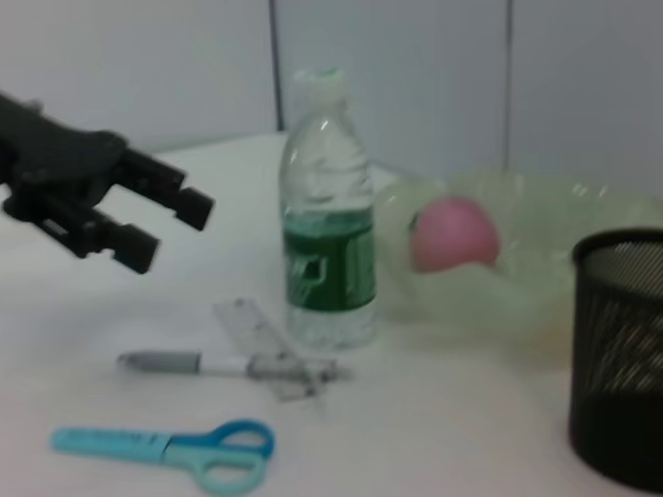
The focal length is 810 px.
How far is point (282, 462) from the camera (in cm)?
42.4
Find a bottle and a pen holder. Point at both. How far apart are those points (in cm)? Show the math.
Bottle: pixel (326, 184), depth ~ 49.2 cm
Pen holder: pixel (630, 355), depth ~ 37.1 cm
Gap in the image plane ~ 14.9 cm
Depth gap = 49.2 - 37.1 = 12.1 cm
Straight-line distance = sqrt(gap in the image plane**2 + depth gap**2) = sqrt(14.9**2 + 12.1**2) = 19.2 cm
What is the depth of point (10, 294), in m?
0.637
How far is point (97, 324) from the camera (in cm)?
58.0
